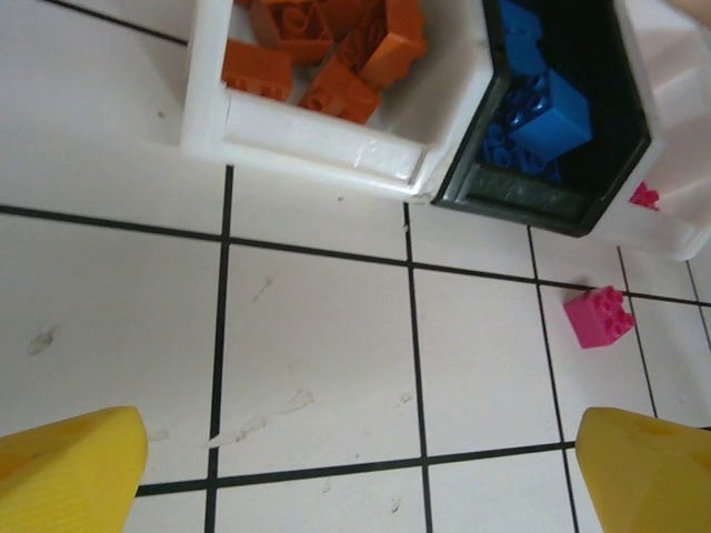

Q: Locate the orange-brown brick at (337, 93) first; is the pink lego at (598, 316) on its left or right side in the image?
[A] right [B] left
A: A
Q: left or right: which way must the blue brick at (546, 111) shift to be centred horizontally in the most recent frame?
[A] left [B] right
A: A
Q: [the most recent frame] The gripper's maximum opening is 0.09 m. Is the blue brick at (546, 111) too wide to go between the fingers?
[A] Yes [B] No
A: B
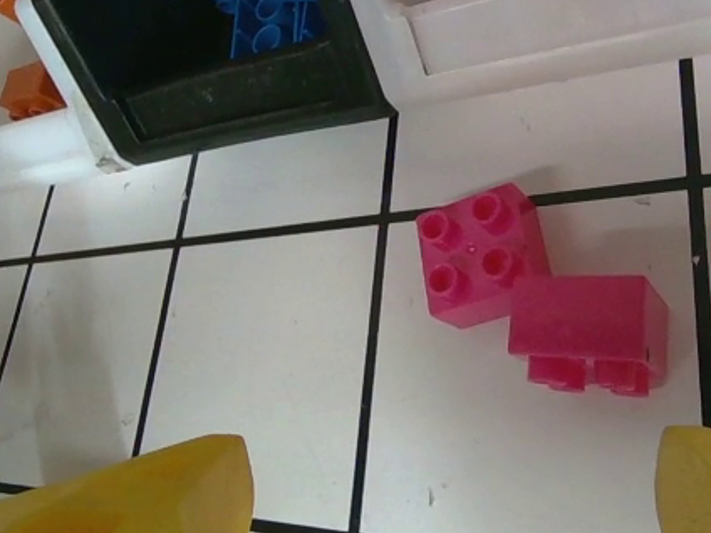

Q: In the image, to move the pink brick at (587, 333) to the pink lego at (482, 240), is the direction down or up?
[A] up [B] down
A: A
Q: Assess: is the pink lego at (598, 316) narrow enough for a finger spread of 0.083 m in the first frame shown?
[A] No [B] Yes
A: B
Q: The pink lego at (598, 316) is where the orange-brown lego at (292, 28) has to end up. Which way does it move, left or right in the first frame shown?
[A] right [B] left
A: A
